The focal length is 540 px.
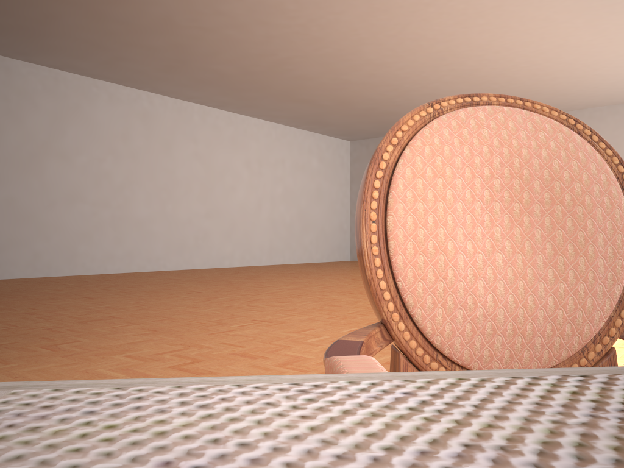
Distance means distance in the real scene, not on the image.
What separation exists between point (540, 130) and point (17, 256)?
10795 millimetres

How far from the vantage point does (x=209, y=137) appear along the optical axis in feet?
43.9

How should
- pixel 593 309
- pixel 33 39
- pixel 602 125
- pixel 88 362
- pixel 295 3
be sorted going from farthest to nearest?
pixel 602 125 → pixel 33 39 → pixel 295 3 → pixel 88 362 → pixel 593 309

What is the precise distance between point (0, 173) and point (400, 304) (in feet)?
35.1

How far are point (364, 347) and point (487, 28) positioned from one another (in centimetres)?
888

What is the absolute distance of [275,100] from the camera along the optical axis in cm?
1279

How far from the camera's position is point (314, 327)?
443cm

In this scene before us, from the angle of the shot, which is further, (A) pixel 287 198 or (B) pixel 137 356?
(A) pixel 287 198

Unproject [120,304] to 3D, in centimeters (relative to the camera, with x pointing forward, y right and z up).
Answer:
(595, -211, -71)

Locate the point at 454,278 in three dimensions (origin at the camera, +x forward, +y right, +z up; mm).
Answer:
(663, 175, -46)

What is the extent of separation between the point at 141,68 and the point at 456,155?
10765 mm

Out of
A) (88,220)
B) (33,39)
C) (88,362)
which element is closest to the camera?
(88,362)

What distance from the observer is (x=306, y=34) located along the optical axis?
8.64m

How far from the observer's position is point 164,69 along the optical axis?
1041cm

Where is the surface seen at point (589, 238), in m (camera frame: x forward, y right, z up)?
(0.68, 0.35, 0.00)

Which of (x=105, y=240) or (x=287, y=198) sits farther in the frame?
(x=287, y=198)

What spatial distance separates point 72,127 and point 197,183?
3223mm

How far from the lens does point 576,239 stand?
2.24 feet

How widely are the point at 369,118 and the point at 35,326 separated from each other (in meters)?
11.6

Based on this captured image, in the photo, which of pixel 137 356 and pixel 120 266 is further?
pixel 120 266

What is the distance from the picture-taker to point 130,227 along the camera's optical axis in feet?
38.3

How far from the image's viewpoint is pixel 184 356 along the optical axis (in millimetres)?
3349

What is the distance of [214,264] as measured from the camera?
13.5m
